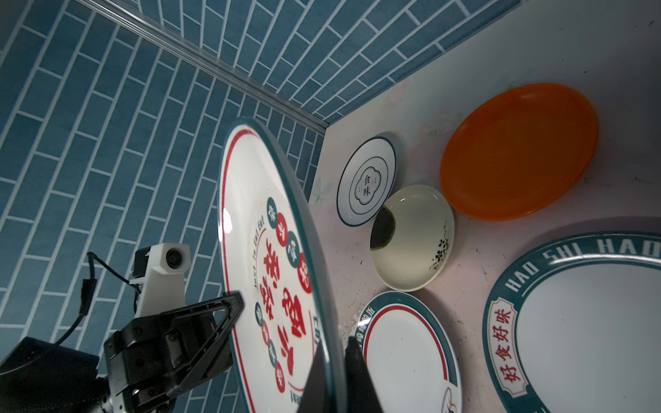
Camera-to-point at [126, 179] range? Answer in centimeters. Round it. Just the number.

54

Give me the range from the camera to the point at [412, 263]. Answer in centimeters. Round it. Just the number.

35

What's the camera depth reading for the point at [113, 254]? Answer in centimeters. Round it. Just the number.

53

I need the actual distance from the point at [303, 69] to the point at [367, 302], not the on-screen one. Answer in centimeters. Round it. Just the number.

52

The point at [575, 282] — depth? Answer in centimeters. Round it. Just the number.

20

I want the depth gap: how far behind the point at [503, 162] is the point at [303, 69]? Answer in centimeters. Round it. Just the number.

30

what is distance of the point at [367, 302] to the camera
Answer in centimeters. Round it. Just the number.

41

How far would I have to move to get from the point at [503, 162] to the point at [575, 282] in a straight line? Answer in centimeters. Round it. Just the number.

14

